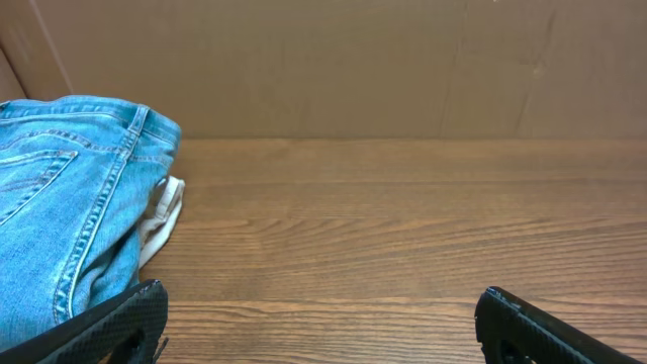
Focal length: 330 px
Is the light-blue fabric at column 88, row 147 on the left or right of the gripper as seen in the photo? Tell me briefly.
=> Hmm, left.
How far ahead along the tool axis is the light-blue fabric from the TCP (cm)? Tell me briefly.
=> I'd say 24.3 cm.
